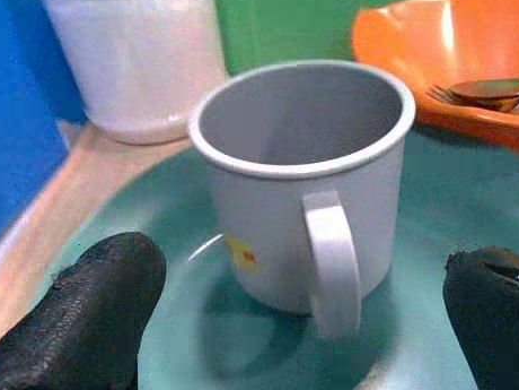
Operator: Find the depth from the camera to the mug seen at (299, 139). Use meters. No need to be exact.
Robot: Its depth is about 0.21 meters.
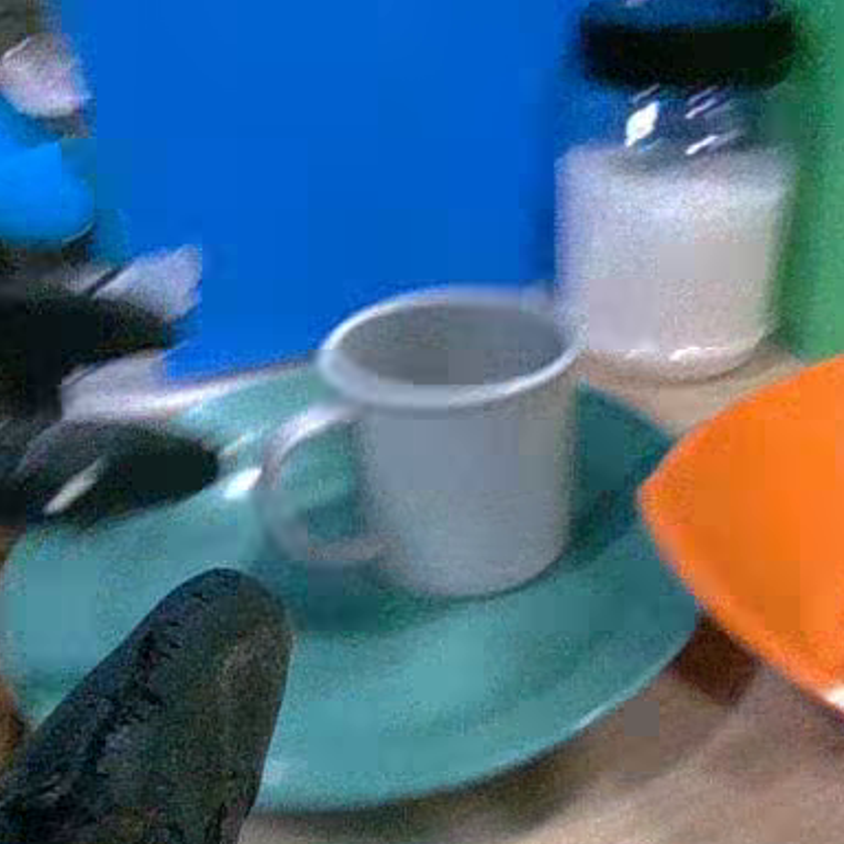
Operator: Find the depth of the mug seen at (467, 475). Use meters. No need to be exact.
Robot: Its depth is about 0.27 meters.
